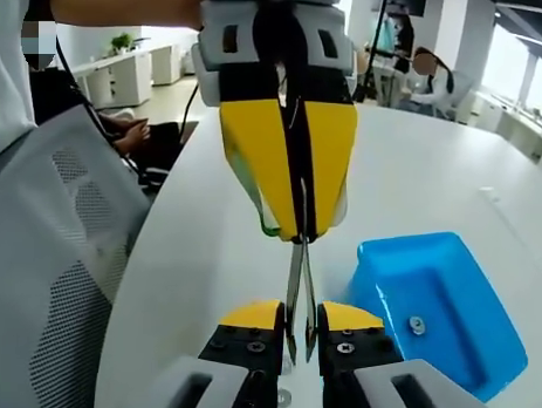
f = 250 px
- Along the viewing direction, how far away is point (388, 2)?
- I'd say 49.2 in.
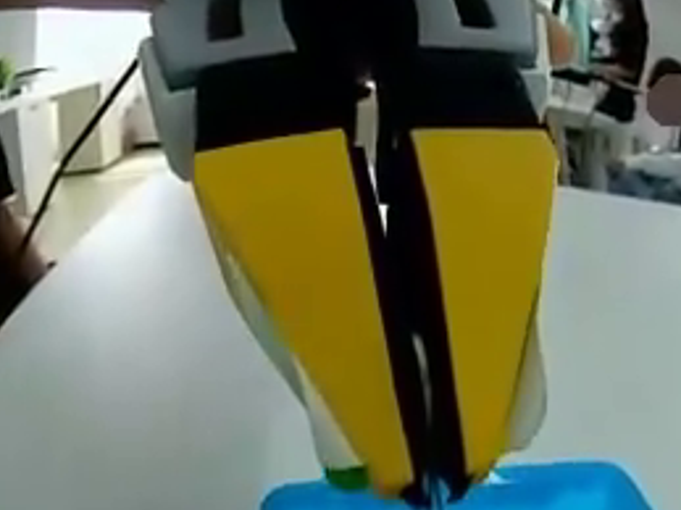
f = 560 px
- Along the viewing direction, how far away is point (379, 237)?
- I'd say 2.9 in.
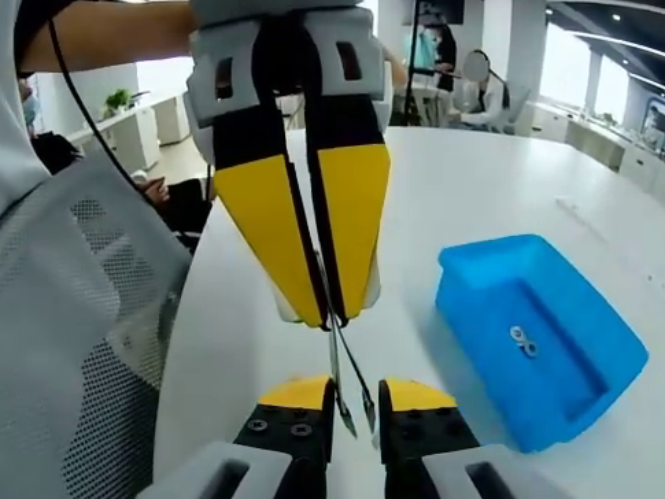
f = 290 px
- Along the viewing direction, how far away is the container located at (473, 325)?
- I'd say 7.1 in.
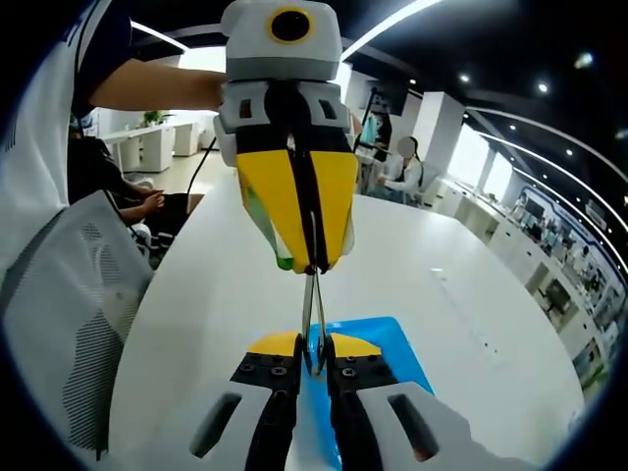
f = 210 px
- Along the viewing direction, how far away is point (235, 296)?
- I'd say 10.9 in.
